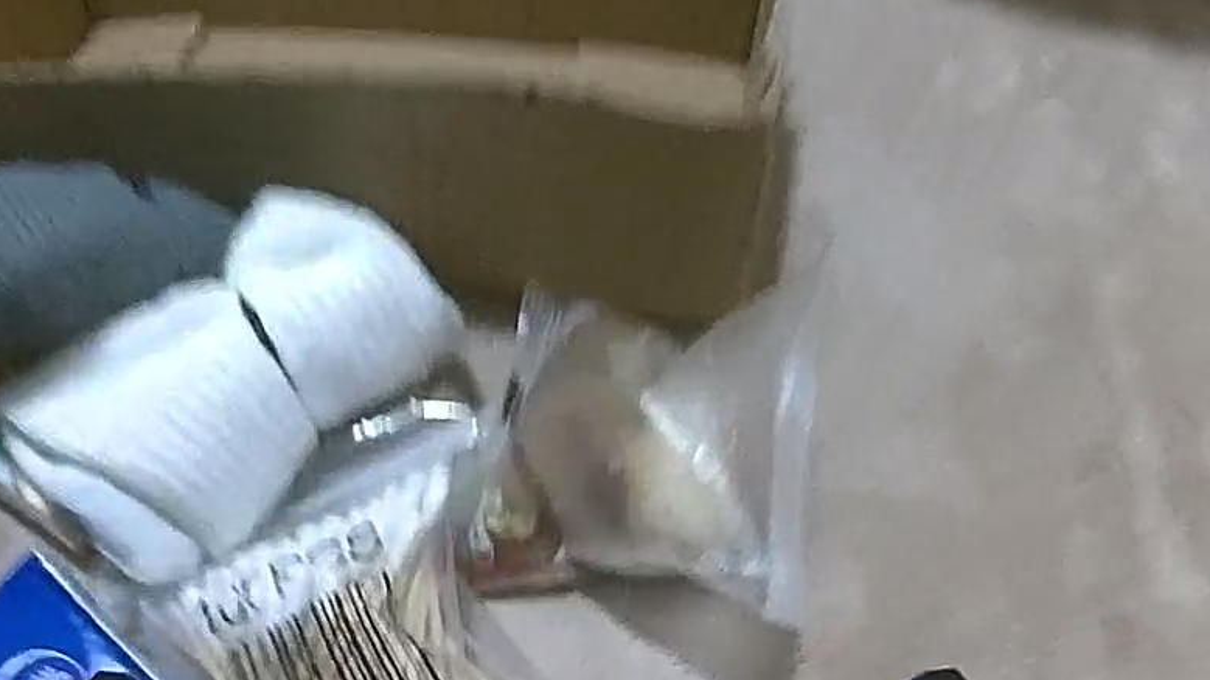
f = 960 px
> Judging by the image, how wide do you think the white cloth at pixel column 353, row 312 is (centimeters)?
3.4 centimeters.
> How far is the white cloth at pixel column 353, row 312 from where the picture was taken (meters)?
0.190 meters.
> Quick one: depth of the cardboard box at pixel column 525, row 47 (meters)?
0.301 meters.
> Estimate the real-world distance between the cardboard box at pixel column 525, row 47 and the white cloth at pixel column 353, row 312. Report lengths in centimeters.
15.4 centimeters.
